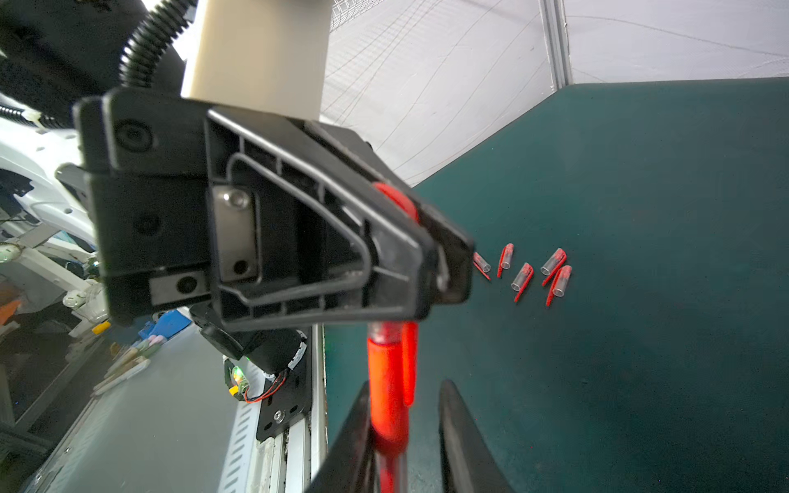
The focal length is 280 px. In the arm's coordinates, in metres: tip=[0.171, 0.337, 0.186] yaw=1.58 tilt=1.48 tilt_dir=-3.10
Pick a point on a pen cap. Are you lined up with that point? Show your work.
Pen cap: pixel (386, 371)
Going straight down, the gripper lands at: (405, 398)
Offset right in the image ≈ 0.009 m (measured parallel to the ground, though from here the point appears left of the landing spot)
Offset up in the image ≈ -0.012 m (measured parallel to the ground, though from here the point appears above the landing spot)
Image right, in the arm's axes = (cos(yaw), sin(yaw)) = (cos(1.58), sin(1.58)) = (-0.009, 1.000)
Image up, in the arm's axes = (-sin(yaw), cos(yaw)) = (-1.000, -0.009)
Move = offset right * image right + offset up * image up = 0.009 * (-0.009, 1.000) + (-0.012) * (-1.000, -0.009) = (0.012, 0.009) m
New position = tip + move = (0.171, 0.337) + (0.012, 0.009) = (0.183, 0.346) m
Distance to move = sqrt(0.012^2 + 0.009^2) = 0.015 m
Lined up (within 0.02 m)? 0.015 < 0.02, so yes
